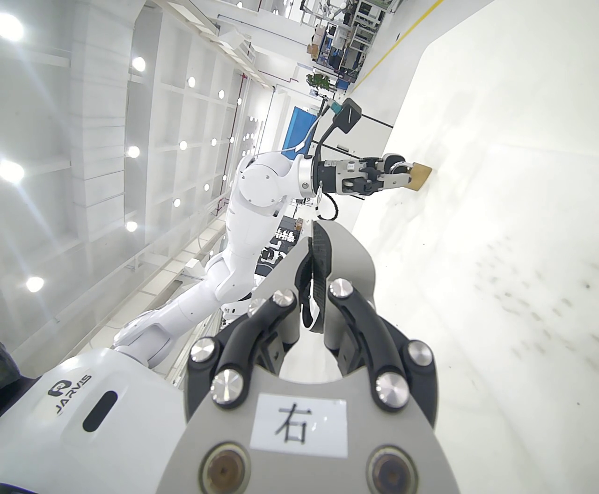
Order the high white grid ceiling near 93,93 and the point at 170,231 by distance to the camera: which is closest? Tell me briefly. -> Going with the high white grid ceiling near 93,93.
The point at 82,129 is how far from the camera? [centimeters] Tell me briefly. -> About 262 centimetres.
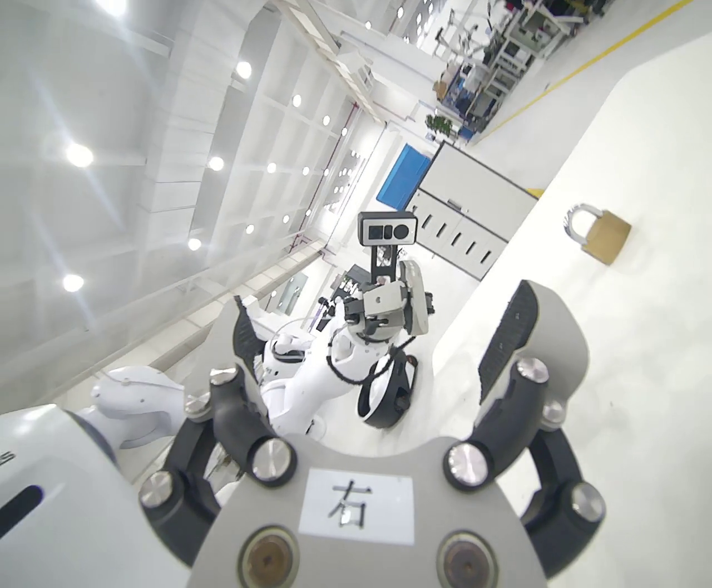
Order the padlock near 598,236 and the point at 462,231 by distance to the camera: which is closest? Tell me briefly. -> Going with the padlock near 598,236.
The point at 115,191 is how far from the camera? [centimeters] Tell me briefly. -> About 280 centimetres.
